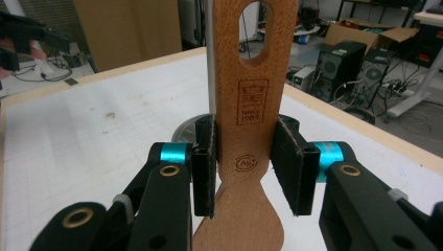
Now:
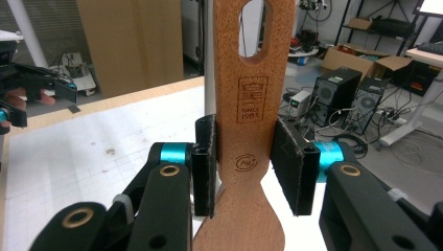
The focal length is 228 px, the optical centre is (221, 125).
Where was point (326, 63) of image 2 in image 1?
[328, 39]
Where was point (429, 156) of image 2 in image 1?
[439, 125]
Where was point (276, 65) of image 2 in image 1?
moved
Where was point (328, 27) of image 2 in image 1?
[329, 3]
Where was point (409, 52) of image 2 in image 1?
[417, 16]
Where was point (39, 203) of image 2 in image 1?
[38, 163]
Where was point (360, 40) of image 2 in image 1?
[364, 13]
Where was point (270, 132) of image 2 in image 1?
on the gripper
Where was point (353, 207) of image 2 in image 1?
on the gripper
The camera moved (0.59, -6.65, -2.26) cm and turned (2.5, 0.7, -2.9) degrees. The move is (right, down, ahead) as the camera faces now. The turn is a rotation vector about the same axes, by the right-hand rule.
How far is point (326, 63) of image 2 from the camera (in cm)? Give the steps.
Same point in image 1: (328, 39)
Lens distortion: small
Without the rotation = (328, 39) rotated by (-2.5, -0.7, 2.9) degrees = (327, 56)
Shift in y = 56 − 63 = -7 px, too small to triangulate
Estimated depth ≈ 253.9 cm
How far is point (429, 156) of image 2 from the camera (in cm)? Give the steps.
Same point in image 1: (439, 125)
Lens distortion: small
Without the rotation = (439, 125) rotated by (-2.5, -0.7, 2.9) degrees = (434, 146)
Shift in y = 146 − 156 = -10 px
Pixels from centre = 146 − 125 = 21 px
Depth = (focal length × move down − pixels from centre × move ahead) ÷ shift = (228 × (-6.65) − 21 × (-2.26)) ÷ (-10) = (-1516.2 − (-47.46)) ÷ (-10) = -1468.74 ÷ (-10) = 146.9 cm
